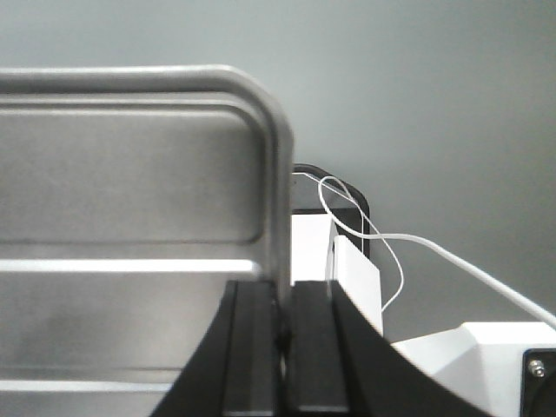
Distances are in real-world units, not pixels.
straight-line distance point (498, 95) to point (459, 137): 0.125m.
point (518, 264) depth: 1.060m.
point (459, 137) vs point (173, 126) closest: Point (173, 126).
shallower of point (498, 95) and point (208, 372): Point (208, 372).
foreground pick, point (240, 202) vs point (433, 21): Point (240, 202).
